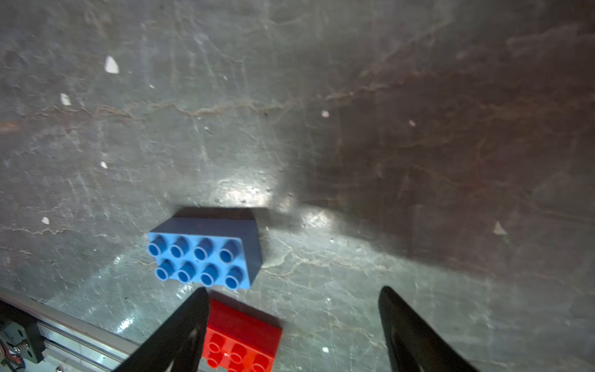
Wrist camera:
<question>how far do the fingers have to go forward to get to the loose red brick near x=242, y=338
A rough figure will do. Don't use digits.</question>
<answer>two centimetres</answer>
<question>how far do the fingers have to go forward to get to the loose blue brick near x=206, y=257
A rough figure will do. Don't use digits.</question>
<answer>two centimetres</answer>
<question>Relative to the gripper, how far over to the left or right is the loose blue brick near x=206, y=257? A rough figure will do. Don't use digits.</question>
<answer>five centimetres left</answer>
